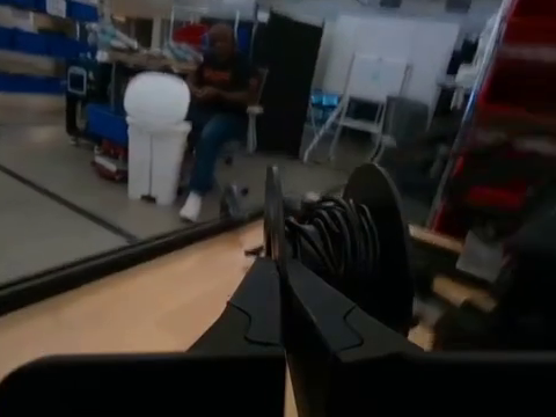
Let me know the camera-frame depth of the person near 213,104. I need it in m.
Approximately 2.74 m.
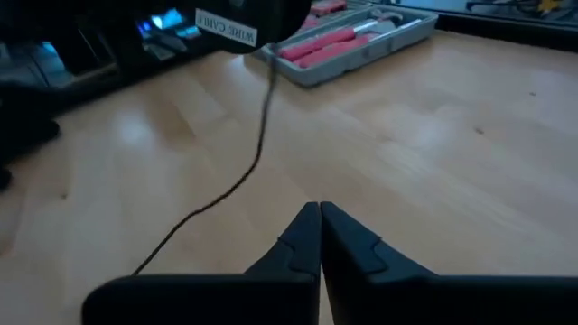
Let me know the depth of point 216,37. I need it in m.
Approximately 0.16 m.
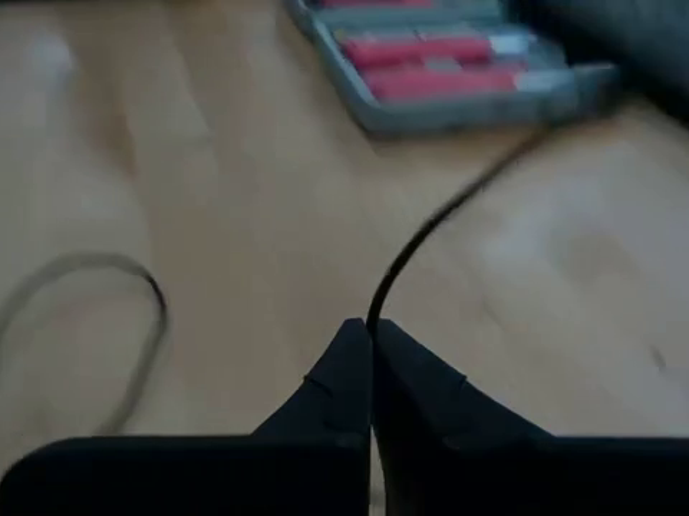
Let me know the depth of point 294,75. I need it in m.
Approximately 0.32 m.
